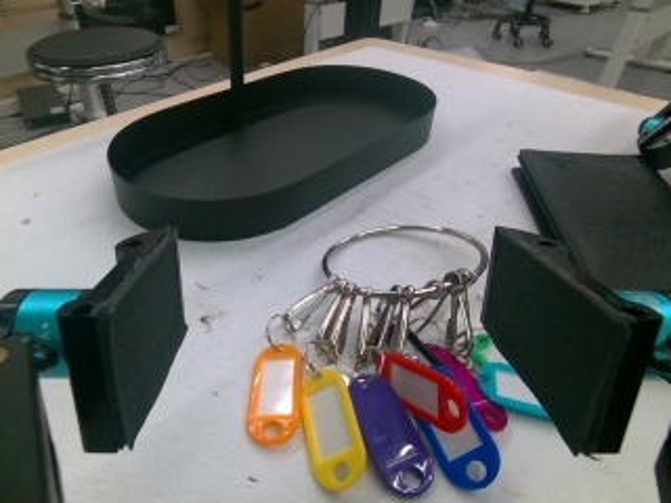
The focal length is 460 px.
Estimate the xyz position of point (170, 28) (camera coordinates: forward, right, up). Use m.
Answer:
(2.509, -0.939, 1.275)

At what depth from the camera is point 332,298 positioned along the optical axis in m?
0.244

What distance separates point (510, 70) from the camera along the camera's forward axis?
0.623 m

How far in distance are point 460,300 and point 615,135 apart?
1.034ft

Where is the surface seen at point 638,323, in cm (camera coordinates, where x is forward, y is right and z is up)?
(7.0, 4.4, -1.0)

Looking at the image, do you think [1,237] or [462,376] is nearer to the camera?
[462,376]

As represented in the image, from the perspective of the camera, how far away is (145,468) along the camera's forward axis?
165 mm

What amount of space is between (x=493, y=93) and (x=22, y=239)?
470 mm

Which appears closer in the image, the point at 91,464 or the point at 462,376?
the point at 91,464

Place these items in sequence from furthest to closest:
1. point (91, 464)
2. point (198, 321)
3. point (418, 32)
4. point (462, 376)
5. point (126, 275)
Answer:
point (418, 32), point (198, 321), point (462, 376), point (91, 464), point (126, 275)

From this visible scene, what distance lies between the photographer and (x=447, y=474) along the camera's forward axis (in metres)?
0.173

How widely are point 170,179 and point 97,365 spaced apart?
0.931 ft

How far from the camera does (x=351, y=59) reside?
0.592 m

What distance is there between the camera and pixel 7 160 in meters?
0.341

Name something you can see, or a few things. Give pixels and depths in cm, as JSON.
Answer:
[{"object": "tags", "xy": [374, 386], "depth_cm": 19.1}]

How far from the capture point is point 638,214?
308 millimetres

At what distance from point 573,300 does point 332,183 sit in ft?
0.782

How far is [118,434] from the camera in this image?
71 millimetres
